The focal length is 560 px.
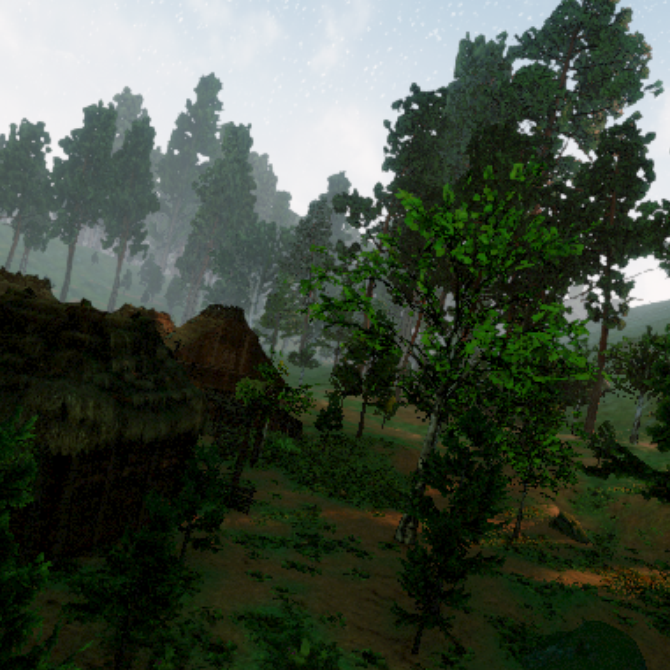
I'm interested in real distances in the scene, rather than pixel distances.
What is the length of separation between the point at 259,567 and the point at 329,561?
9.18 feet

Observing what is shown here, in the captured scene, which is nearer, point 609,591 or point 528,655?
point 528,655

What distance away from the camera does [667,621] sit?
18.5m

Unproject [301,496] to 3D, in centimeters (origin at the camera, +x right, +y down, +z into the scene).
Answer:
(-150, 724, 2460)

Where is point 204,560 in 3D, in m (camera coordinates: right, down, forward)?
(-3.94, 6.83, 16.57)

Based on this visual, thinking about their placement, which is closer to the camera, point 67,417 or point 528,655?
point 67,417

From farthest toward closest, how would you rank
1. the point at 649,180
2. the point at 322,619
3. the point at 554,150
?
the point at 554,150, the point at 649,180, the point at 322,619

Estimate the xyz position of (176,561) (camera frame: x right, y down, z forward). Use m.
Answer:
(-2.99, 4.30, 10.34)

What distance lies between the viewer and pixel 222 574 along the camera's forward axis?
16042 mm

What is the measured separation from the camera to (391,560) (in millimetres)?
19997

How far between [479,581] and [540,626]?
2602 mm

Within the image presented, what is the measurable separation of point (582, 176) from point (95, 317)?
50147mm

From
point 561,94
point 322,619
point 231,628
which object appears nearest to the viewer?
point 231,628

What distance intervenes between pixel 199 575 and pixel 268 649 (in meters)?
3.66

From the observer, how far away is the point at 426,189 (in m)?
64.8

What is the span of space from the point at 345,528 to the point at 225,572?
6.95 m

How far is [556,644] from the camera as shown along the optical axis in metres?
14.9

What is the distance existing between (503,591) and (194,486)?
11.1 m

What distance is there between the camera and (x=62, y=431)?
1330 cm

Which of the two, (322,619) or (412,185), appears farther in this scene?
(412,185)

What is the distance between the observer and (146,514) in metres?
17.8

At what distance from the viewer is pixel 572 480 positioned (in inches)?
968

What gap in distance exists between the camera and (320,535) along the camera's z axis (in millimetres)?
21054
